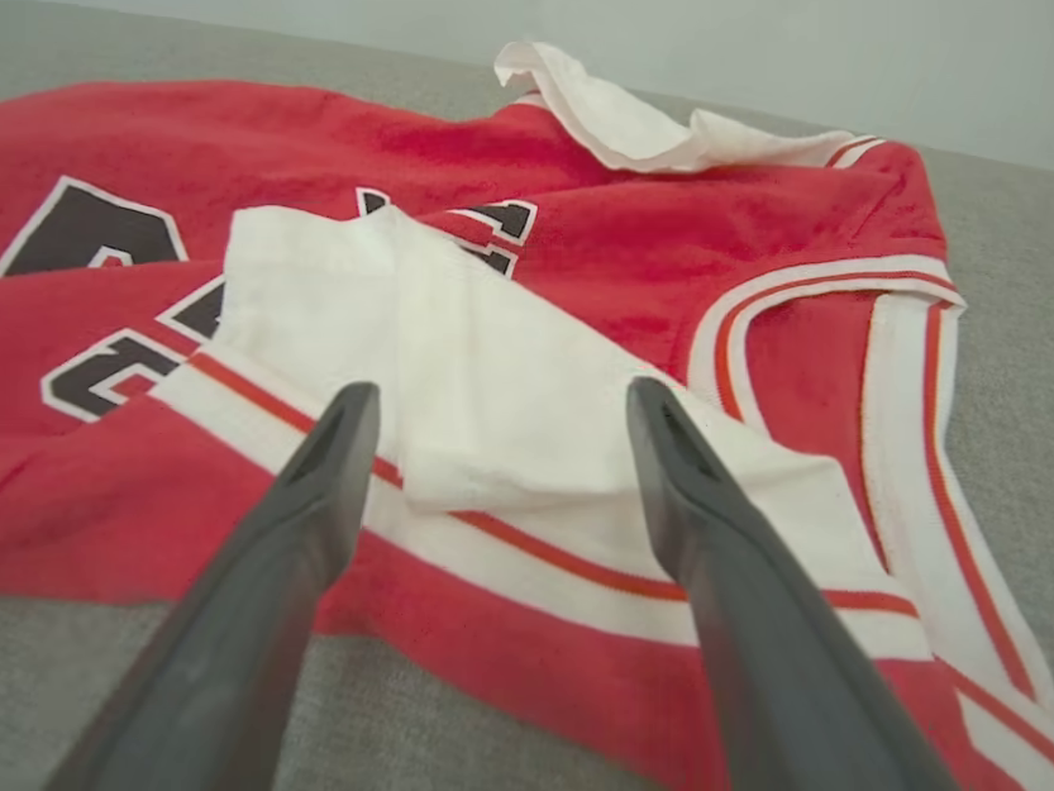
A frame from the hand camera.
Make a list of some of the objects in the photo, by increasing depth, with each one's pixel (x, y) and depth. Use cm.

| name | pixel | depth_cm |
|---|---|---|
| white cloth | [496, 399] | 13.0 |
| white cloth | [624, 132] | 20.9 |

